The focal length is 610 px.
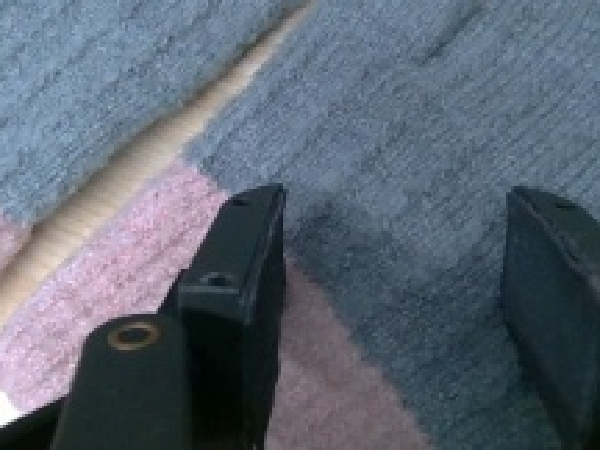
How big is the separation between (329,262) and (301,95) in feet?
0.108

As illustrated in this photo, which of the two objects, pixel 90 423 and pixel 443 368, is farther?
pixel 443 368

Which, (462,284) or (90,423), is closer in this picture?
(90,423)

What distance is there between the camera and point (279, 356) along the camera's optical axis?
10.2 cm

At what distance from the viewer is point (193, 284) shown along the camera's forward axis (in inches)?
2.73

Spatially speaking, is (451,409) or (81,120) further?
(81,120)

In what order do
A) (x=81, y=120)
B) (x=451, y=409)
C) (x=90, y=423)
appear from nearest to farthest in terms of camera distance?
1. (x=90, y=423)
2. (x=451, y=409)
3. (x=81, y=120)

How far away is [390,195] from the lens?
0.113 metres

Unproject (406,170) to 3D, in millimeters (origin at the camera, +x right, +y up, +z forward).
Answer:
(20, 10, 112)

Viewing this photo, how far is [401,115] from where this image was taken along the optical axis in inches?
4.46

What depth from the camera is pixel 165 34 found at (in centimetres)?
12.5

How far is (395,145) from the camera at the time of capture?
113 millimetres

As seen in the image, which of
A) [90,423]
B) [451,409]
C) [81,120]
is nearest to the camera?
[90,423]

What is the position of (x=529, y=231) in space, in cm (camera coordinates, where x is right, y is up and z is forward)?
(3.1, -0.1, 8.0)

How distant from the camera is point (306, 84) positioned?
4.63 inches

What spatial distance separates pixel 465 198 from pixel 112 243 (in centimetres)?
6.6

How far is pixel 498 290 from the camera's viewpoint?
95 millimetres

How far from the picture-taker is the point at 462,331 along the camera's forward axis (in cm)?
9.6

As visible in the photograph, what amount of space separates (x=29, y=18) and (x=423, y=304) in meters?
0.103

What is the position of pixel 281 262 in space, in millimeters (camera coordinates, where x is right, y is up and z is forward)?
(-3, -6, 91)

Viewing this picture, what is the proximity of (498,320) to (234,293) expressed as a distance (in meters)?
0.046

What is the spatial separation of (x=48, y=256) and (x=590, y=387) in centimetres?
10.7

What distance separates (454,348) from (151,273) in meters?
0.054
